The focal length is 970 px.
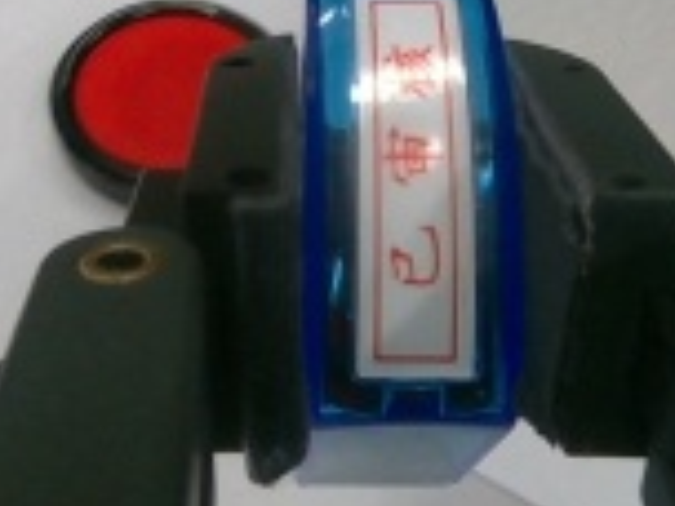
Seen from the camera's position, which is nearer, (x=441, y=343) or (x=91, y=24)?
(x=441, y=343)

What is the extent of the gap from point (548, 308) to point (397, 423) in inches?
0.78

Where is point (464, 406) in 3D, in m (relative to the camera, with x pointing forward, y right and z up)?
(0.100, 0.013, -0.016)

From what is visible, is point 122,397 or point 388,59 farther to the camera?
point 388,59

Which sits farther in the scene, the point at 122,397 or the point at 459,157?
the point at 459,157

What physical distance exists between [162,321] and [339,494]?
16.6 cm

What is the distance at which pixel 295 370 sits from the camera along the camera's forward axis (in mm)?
93

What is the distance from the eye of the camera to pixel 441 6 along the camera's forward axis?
107 mm

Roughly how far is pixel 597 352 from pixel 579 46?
23.3cm

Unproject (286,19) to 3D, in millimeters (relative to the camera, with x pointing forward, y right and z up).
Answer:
(301, -16, 74)

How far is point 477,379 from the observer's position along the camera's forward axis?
10.0cm

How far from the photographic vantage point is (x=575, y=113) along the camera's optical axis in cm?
10.0

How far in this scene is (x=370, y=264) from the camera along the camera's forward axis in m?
0.099

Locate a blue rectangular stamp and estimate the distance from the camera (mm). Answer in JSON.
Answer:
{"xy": [410, 237], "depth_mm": 99}

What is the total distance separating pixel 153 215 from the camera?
9.3 cm

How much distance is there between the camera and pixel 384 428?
10.1 cm

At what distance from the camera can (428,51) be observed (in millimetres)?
104
